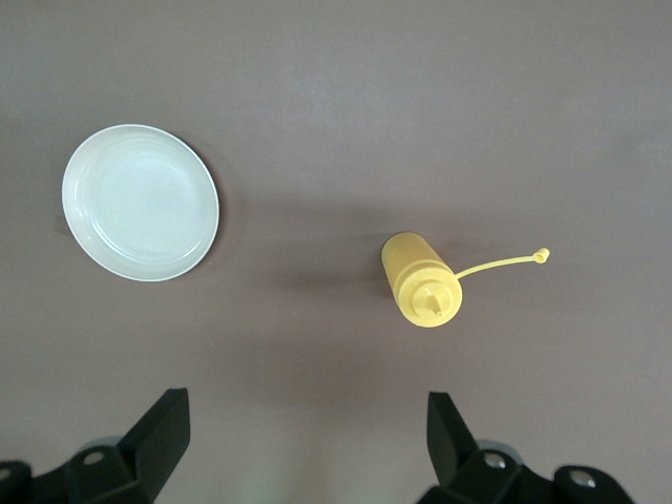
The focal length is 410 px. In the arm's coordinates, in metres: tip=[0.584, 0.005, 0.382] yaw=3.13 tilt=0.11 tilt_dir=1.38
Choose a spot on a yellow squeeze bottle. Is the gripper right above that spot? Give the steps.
Yellow squeeze bottle: at (425, 286)
Going straight down, the gripper lands at: (332, 234)
Gap right in the picture ≈ 0.090 m
Gap up in the picture ≈ -0.020 m
Picture right, in the arm's axes = (cos(yaw), sin(yaw)) = (cos(3.13), sin(3.13)) = (-1.000, 0.012)
Picture up, in the arm's axes = (-sin(yaw), cos(yaw)) = (-0.012, -1.000)
Move = gap right × picture right + gap up × picture up = 0.090 × (-1.000, 0.012) + (-0.020) × (-0.012, -1.000) = (-0.090, 0.021) m
Goal = tip + move = (0.584, 0.005) + (-0.090, 0.021) = (0.494, 0.026) m
Distance to move = √((-0.090)² + 0.021²) = 0.092 m
Lined up (within 0.02 m)? 0.092 ≥ 0.02, so no
